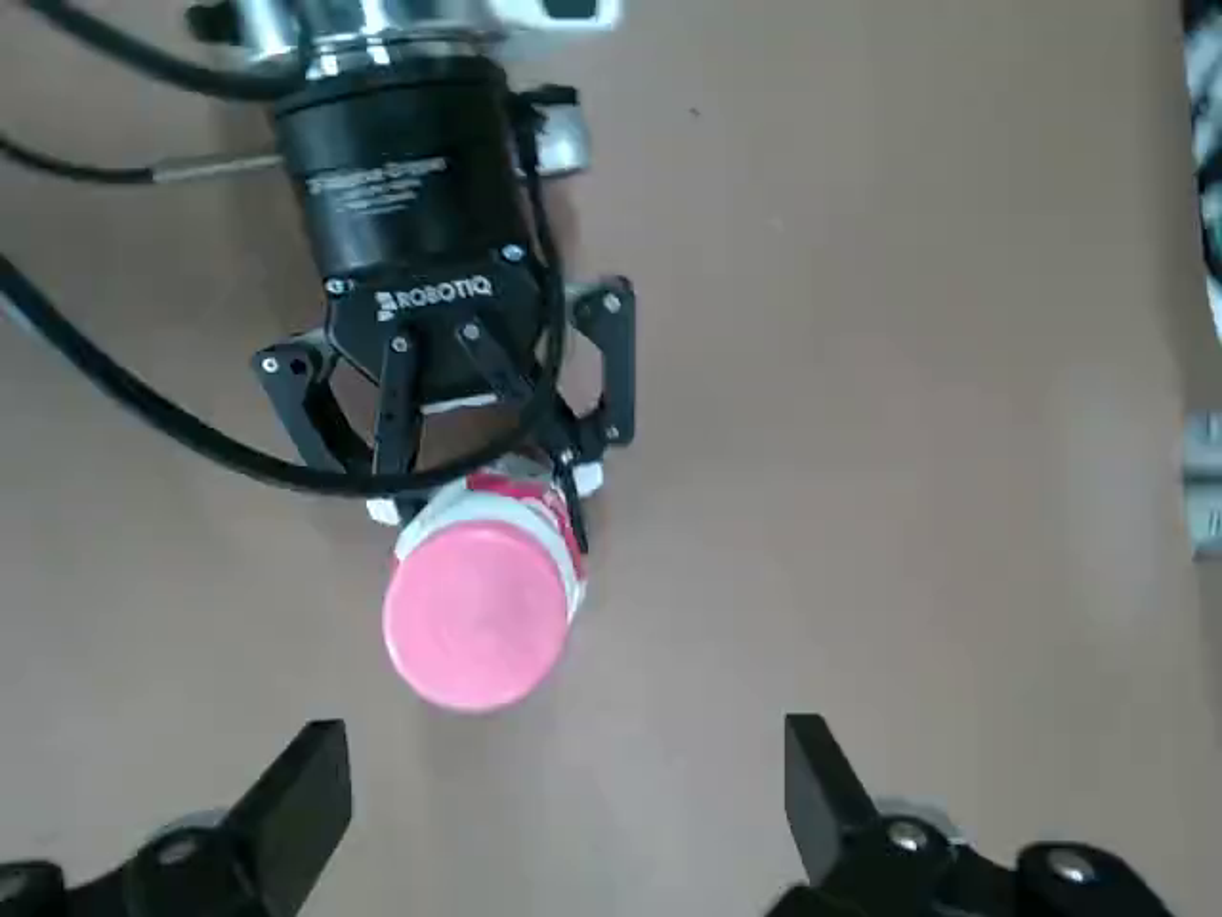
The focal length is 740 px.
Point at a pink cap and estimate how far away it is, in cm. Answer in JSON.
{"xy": [478, 602], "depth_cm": 17.2}
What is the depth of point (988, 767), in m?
0.408
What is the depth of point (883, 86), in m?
0.391
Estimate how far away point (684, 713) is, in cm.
37.8
